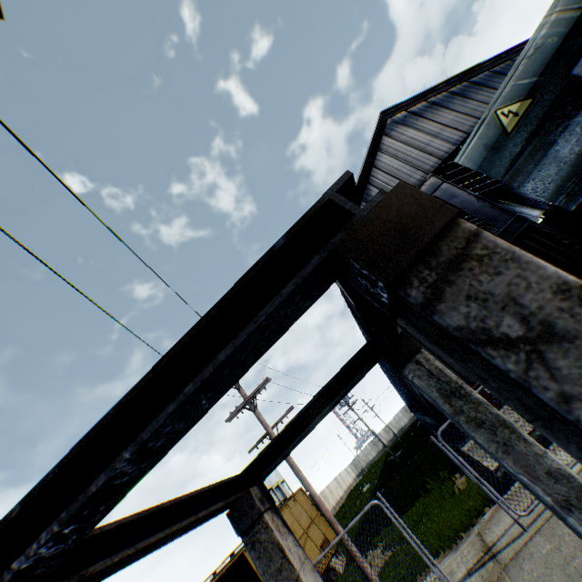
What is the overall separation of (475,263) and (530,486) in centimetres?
240

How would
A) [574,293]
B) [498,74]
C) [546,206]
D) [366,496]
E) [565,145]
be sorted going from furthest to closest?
[546,206] → [366,496] → [498,74] → [565,145] → [574,293]

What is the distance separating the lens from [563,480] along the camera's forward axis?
6.98ft

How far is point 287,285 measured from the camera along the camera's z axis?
1004 mm

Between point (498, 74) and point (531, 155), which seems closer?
point (531, 155)

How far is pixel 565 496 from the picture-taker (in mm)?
2096

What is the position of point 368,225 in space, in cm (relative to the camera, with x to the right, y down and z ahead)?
(26, -22, 98)

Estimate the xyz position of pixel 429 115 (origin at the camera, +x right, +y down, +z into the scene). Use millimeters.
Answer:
(9777, -12341, 20516)

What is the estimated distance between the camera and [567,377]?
26.6 inches

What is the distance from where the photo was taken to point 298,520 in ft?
53.0

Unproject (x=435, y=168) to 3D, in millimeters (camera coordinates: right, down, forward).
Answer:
(9303, -7894, 18781)

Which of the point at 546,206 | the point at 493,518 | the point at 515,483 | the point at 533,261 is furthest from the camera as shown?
the point at 546,206

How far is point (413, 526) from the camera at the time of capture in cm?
1171

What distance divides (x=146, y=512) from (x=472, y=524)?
986 cm

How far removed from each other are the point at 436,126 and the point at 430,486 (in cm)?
2161

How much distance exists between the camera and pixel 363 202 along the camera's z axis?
65.0 ft

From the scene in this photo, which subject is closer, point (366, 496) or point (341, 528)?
point (341, 528)

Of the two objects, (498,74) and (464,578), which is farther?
(498,74)

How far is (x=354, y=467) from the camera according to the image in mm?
69875

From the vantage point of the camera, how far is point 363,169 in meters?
20.6

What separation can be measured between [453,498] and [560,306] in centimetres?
1328

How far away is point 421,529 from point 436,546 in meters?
1.95

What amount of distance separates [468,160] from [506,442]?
7.13 feet
